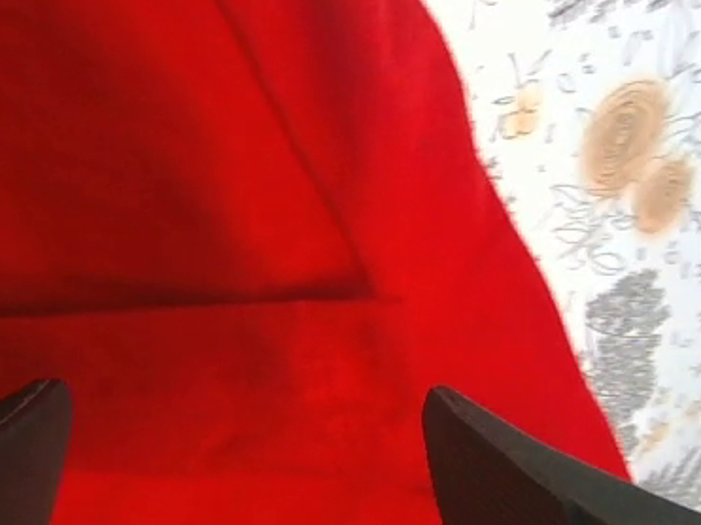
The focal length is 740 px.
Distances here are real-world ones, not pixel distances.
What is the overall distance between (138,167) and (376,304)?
8.1 cm

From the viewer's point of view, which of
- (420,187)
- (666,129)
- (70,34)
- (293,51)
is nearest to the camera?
(70,34)

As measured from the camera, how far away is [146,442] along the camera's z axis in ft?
0.59

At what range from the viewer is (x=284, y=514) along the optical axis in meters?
0.23

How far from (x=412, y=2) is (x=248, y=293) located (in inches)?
3.15

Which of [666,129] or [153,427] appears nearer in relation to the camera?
[153,427]

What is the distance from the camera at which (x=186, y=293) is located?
173mm

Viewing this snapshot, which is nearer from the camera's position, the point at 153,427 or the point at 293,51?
the point at 293,51

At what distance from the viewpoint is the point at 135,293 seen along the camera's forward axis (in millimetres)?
166

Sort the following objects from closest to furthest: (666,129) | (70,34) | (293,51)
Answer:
(70,34) → (293,51) → (666,129)

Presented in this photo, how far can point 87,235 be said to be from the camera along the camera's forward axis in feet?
0.50

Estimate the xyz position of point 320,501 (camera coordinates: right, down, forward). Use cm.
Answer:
(-1.0, 7.8, 23.9)

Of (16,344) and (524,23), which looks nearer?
(16,344)

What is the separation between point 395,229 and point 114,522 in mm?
110

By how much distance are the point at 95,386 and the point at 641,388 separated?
0.859 ft

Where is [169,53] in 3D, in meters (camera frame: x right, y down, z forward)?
(-0.035, -0.041, 0.143)

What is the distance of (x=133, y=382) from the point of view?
0.17m

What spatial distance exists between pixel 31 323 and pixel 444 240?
11.7 cm

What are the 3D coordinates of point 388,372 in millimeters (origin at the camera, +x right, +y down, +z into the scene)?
(11, 32, 218)

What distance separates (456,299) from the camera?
233mm

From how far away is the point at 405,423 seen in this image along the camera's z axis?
0.23m

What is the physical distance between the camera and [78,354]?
0.16m

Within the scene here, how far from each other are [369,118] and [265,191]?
0.03 metres
